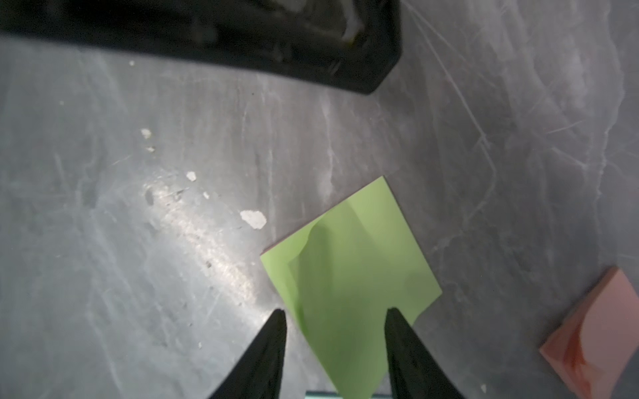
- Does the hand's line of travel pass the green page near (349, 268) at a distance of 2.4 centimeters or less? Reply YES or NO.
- YES
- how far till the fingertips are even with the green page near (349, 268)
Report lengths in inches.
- 1.3 inches.
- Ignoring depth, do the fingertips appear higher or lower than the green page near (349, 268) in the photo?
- Lower.
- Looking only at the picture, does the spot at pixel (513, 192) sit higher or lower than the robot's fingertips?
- Higher.
